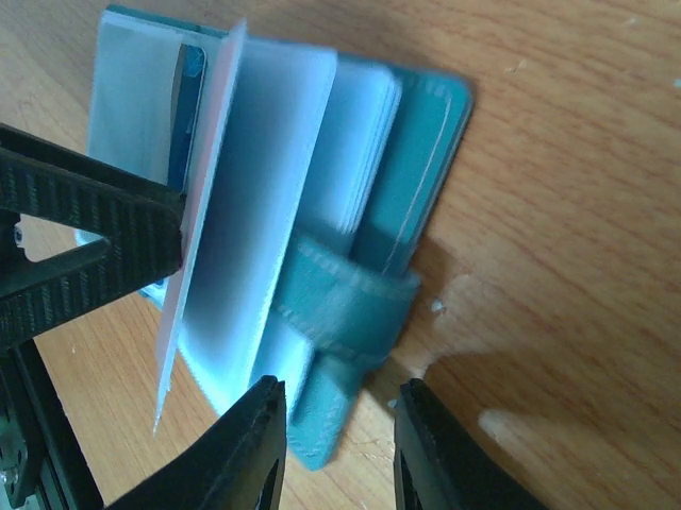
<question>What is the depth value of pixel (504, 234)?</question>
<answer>83 mm.</answer>
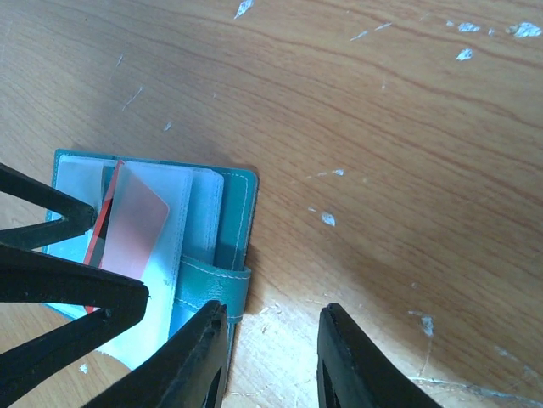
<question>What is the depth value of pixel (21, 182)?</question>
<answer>160 mm.</answer>
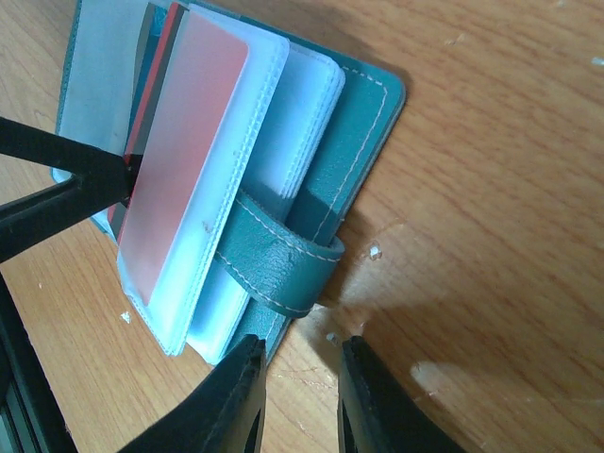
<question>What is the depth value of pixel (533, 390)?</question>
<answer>74 mm.</answer>
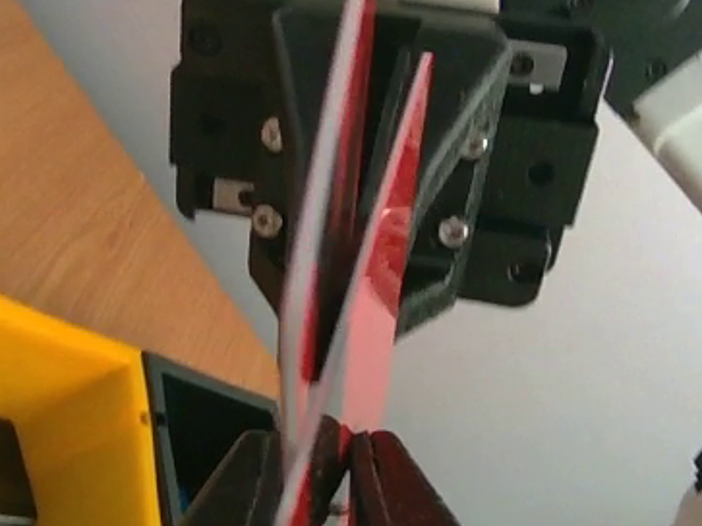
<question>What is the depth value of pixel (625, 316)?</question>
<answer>670 mm.</answer>
